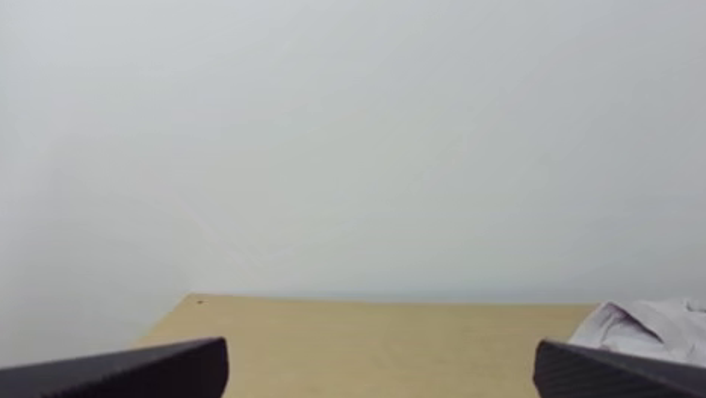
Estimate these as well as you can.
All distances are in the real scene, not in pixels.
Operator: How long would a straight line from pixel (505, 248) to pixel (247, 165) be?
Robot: Roughly 11.8 inches
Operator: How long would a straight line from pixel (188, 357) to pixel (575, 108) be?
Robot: Roughly 21.1 inches
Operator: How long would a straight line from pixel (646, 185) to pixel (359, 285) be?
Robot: Roughly 13.9 inches
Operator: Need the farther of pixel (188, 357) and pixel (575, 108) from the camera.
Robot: Pixel (575, 108)
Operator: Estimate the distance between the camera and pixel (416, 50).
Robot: Roughly 21.0 inches
